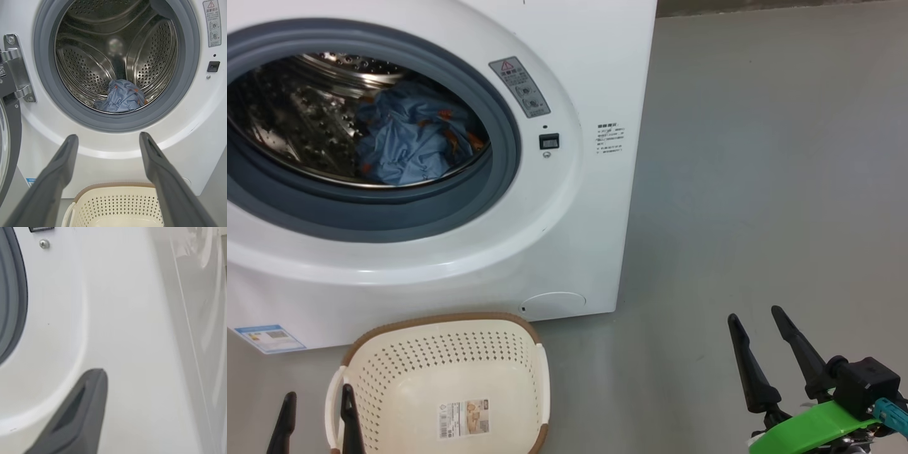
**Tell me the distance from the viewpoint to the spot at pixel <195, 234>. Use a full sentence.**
The spot at pixel <195, 234> is at a depth of 425 mm.

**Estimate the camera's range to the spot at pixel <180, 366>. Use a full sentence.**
By my estimate, the spot at pixel <180, 366> is 351 mm from the camera.

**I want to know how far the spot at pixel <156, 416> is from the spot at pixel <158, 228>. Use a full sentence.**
The estimated distance from the spot at pixel <158, 228> to the spot at pixel <156, 416> is 192 mm.

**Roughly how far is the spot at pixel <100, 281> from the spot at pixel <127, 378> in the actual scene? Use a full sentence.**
The spot at pixel <100, 281> and the spot at pixel <127, 378> sit about 105 mm from each other.

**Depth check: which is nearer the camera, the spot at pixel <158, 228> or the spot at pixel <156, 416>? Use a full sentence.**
Measured from the camera, the closer of the spot at pixel <158, 228> and the spot at pixel <156, 416> is the spot at pixel <158, 228>.

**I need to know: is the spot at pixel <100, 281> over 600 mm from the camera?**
no

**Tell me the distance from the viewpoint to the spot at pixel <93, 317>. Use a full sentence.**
The z-distance from the camera to the spot at pixel <93, 317> is 345 mm.

